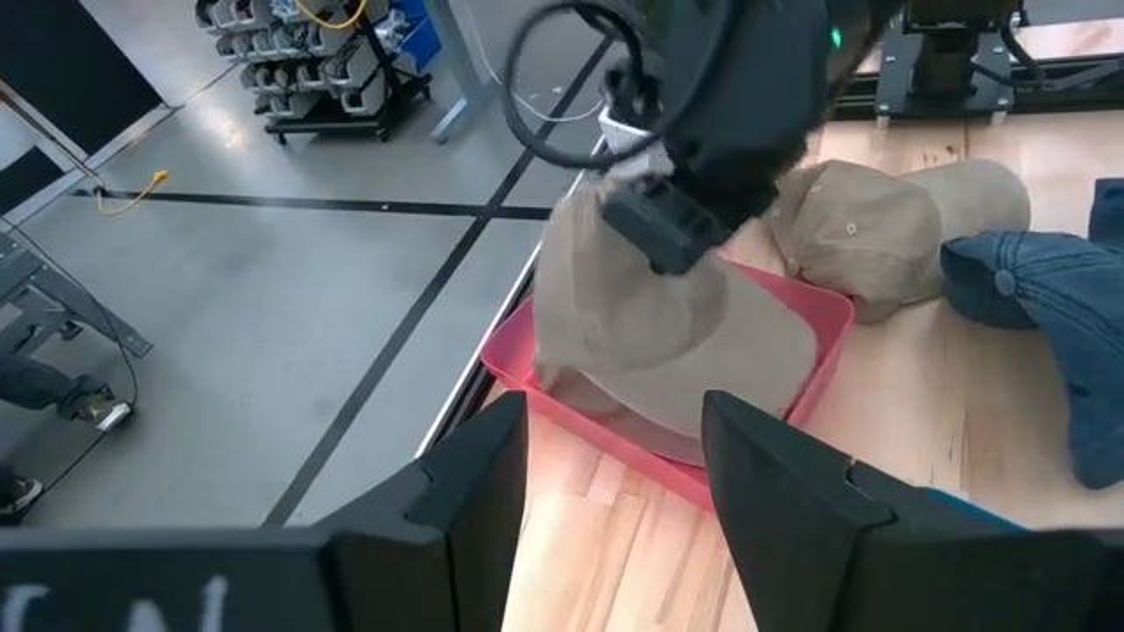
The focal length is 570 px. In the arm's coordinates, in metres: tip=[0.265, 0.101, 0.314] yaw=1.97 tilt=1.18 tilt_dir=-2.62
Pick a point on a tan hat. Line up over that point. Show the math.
Tan hat: at (861, 222)
Where the gripper would land: below the picture
Offset right in the picture ≈ 0.176 m
Offset up in the picture ≈ 0.334 m
Picture right, in the arm's axes = (cos(yaw), sin(yaw)) = (cos(1.97), sin(1.97)) = (-0.389, 0.921)
Picture up, in the arm's axes = (-sin(yaw), cos(yaw)) = (-0.921, -0.389)
Move = offset right × picture right + offset up × picture up = 0.176 × (-0.389, 0.921) + 0.334 × (-0.921, -0.389) = (-0.376, 0.032) m
Target = tip + move = (0.265, 0.101) + (-0.376, 0.032) = (-0.111, 0.133) m
Length of the move = √((-0.376)² + 0.032²) = 0.377 m
Already lined up (within 0.02 m)? 0.377 ≥ 0.02, so no
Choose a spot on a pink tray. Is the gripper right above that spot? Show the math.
Pink tray: at (826, 308)
Where the gripper would land: below the picture
Offset right in the picture ≈ 0.128 m
Offset up in the picture ≈ 0.270 m
Picture right, in the arm's axes = (cos(yaw), sin(yaw)) = (cos(1.97), sin(1.97)) = (-0.389, 0.921)
Picture up, in the arm's axes = (-sin(yaw), cos(yaw)) = (-0.921, -0.389)
Move = offset right × picture right + offset up × picture up = 0.128 × (-0.389, 0.921) + 0.270 × (-0.921, -0.389) = (-0.298, 0.013) m
Target = tip + move = (0.265, 0.101) + (-0.298, 0.013) = (-0.033, 0.114) m
Length of the move = √((-0.298)² + 0.013²) = 0.298 m
Lined up (within 0.02 m)? 0.298 ≥ 0.02, so no
